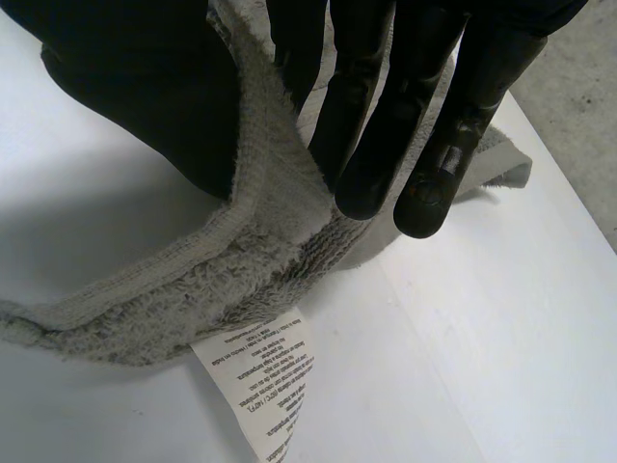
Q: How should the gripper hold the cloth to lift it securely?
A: Pinch a thick fold firmly
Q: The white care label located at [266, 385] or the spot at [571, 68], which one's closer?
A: white care label located at [266, 385]
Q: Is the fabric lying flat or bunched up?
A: Bunched up
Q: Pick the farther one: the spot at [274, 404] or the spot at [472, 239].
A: spot at [472, 239]
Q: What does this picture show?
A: A black robotic hand is over a crumpled grey cloth with a printed white tag, on a white surface.
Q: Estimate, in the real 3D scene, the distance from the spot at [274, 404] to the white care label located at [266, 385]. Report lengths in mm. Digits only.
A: 7
